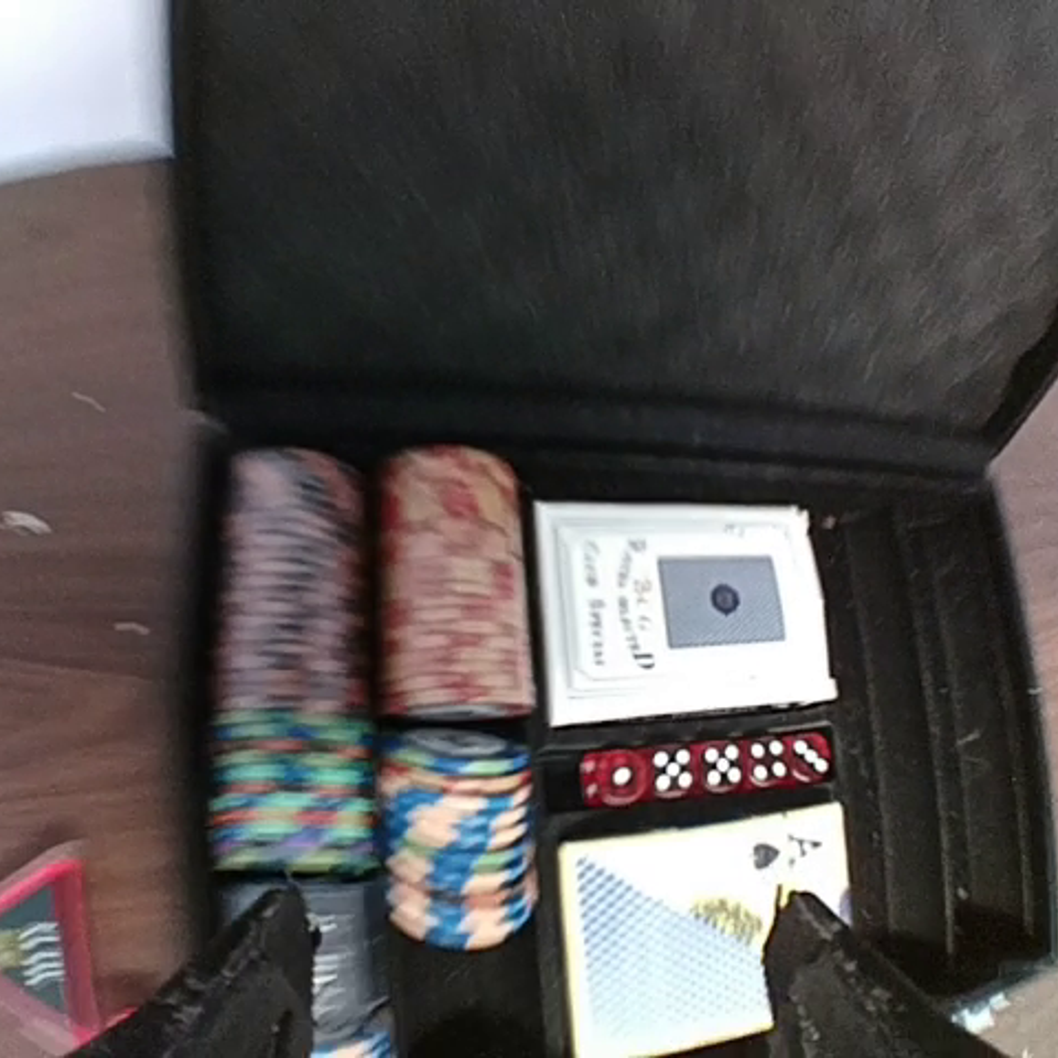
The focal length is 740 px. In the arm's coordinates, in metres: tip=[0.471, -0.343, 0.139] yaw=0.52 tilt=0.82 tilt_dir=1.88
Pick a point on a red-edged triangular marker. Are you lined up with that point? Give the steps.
Red-edged triangular marker: at (16, 942)
Spot straight below the gripper: (462, 887)
Offset right in the image ≈ -0.135 m
Offset up in the image ≈ -0.036 m
Image right, in the arm's axes = (cos(yaw), sin(yaw)) = (cos(0.52), sin(0.52)) = (0.868, 0.497)
Image up, in the arm's axes = (-sin(yaw), cos(yaw)) = (-0.497, 0.868)
Move = offset right × image right + offset up × image up = -0.135 × (0.868, 0.497) + (-0.036) × (-0.497, 0.868) = (-0.099, -0.098) m
Target = tip + move = (0.471, -0.343) + (-0.099, -0.098) = (0.372, -0.441) m
Distance to move = √((-0.099)² + (-0.098)²) = 0.139 m
Lined up (within 0.02 m)? 0.139 ≥ 0.02, so no
